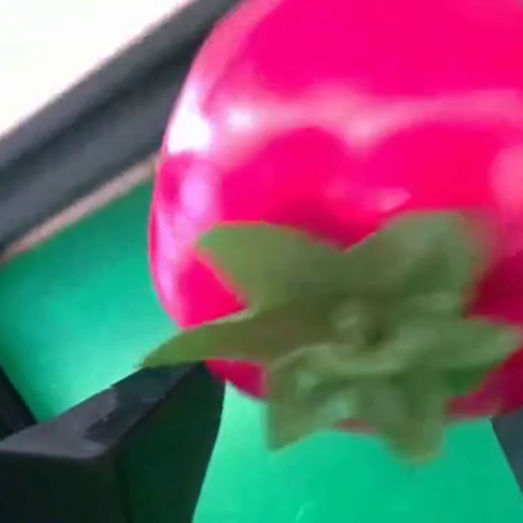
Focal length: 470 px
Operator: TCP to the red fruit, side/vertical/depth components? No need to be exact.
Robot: Right: 3 mm, then up: 52 mm, then back: 31 mm.
